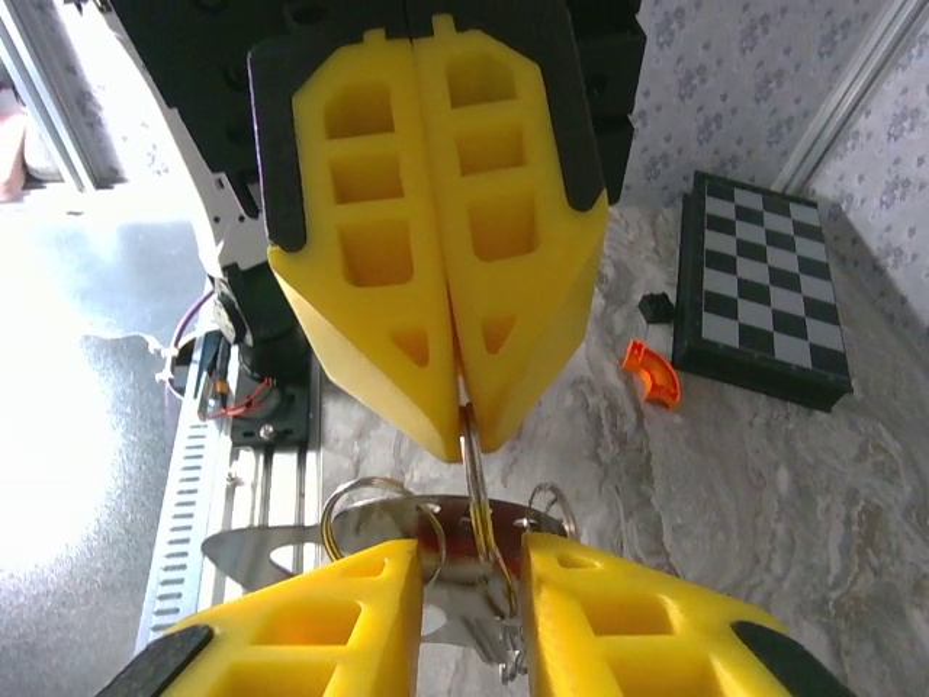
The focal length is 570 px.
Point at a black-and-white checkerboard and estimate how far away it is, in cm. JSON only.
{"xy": [759, 294], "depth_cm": 67.2}
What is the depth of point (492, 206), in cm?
8.4
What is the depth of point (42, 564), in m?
0.440
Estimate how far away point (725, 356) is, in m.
0.607
